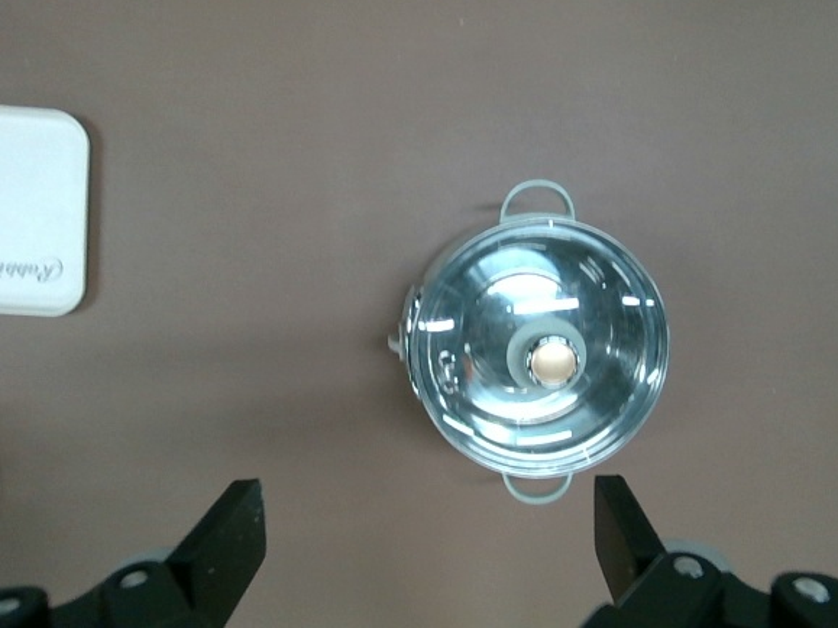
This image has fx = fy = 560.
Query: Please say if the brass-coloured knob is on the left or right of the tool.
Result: Right.
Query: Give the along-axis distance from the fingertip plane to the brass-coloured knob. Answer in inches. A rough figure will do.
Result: Approx. 12 inches.
